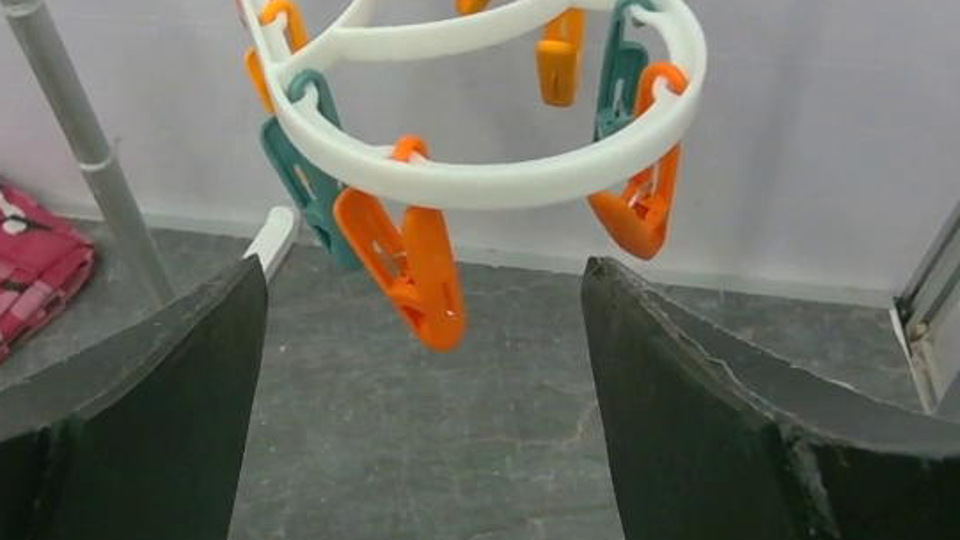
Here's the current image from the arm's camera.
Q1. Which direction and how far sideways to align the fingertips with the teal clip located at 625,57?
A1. The lateral shift required before the jaws line up with the teal clip located at 625,57 is 6.5 cm right.

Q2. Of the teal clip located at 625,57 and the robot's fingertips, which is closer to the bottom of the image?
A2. The robot's fingertips are closer to the bottom edge than the teal clip located at 625,57.

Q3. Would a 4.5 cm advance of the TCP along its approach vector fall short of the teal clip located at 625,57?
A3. Yep.

